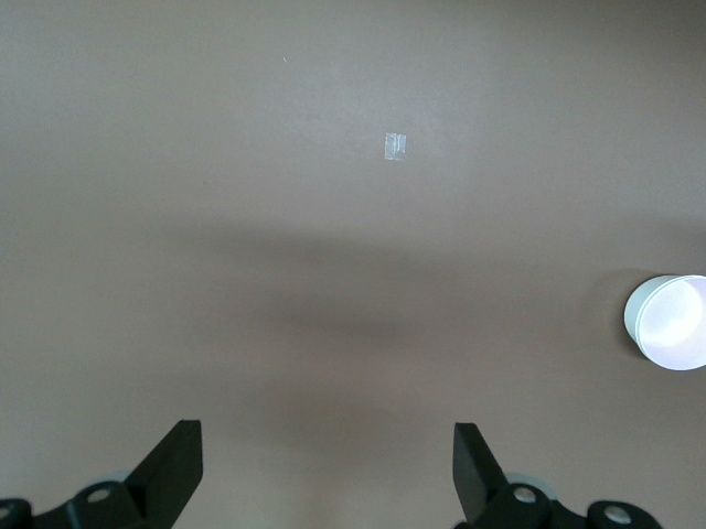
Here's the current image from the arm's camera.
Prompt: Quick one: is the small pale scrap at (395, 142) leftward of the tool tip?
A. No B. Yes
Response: A

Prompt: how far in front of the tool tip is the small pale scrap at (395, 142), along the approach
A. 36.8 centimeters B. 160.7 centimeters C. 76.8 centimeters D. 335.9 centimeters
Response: A

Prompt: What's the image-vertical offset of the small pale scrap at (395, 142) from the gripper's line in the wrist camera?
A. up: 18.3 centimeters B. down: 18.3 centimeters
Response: A

